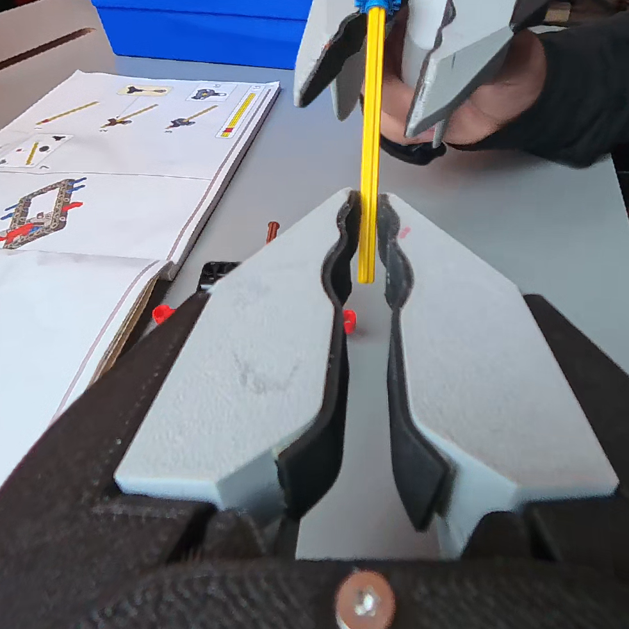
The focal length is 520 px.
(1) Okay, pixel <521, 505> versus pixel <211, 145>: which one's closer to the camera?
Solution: pixel <521, 505>
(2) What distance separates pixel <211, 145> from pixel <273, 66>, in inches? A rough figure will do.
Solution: 7
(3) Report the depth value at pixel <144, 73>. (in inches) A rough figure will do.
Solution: 20
